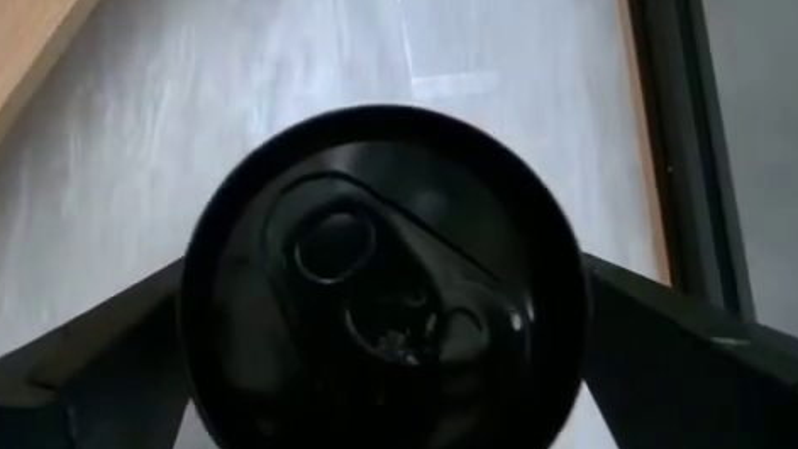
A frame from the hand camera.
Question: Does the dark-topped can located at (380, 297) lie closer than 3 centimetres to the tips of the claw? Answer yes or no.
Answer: yes

